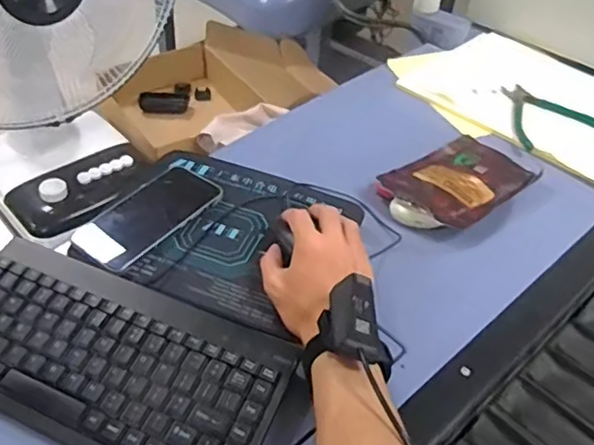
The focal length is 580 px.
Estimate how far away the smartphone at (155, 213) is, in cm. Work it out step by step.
Opposite edges: (88, 257), (201, 176)
Physical size parallel to the image plane ≈ 14.7 cm
Apparent size = √((201 − 88)² + (257 − 176)²) = 139 px
Depth = focal length × physical size / apparent size = 580 × 14.7 / 139 = 61.3 cm
